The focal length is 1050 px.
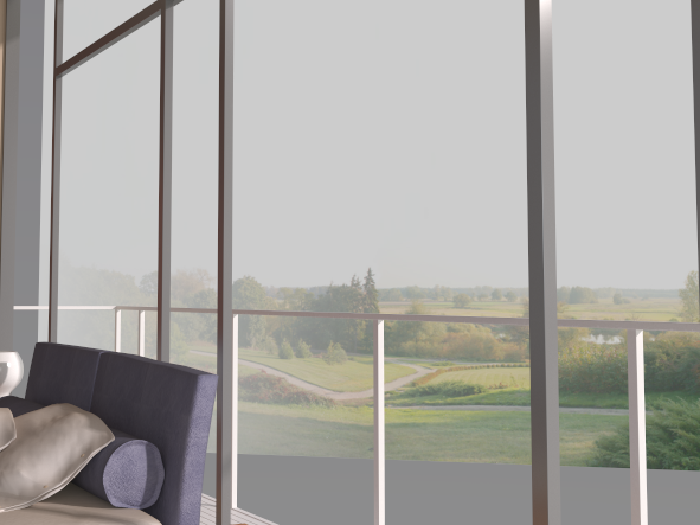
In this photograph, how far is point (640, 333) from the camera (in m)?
3.15

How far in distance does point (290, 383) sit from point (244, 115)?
611cm

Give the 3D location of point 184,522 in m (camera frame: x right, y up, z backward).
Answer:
(-0.45, -0.70, -2.85)

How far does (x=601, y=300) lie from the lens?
22549mm

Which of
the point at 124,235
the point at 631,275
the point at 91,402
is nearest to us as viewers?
the point at 91,402

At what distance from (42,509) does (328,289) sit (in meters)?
20.5

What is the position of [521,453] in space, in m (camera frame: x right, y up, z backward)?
(3.57, -3.98, -22.66)

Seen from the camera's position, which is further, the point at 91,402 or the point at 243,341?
the point at 243,341

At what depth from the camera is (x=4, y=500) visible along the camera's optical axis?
2830 mm

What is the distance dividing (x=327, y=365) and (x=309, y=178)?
4158 millimetres

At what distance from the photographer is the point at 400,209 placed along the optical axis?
23.1 m

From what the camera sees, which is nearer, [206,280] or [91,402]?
[91,402]

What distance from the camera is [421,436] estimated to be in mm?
22933

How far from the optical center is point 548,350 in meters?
2.34

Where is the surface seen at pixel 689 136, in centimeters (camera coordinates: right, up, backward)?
(702, 262, -2242)

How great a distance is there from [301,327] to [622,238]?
23.2ft

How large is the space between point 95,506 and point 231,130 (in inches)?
60.1

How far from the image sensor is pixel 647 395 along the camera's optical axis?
22378 mm

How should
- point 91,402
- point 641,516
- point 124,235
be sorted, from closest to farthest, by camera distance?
point 641,516, point 91,402, point 124,235

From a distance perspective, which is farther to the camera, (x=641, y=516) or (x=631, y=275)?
(x=631, y=275)

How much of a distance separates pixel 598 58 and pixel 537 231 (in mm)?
21346

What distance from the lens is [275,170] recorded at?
77.2 feet

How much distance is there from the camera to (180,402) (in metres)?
2.94
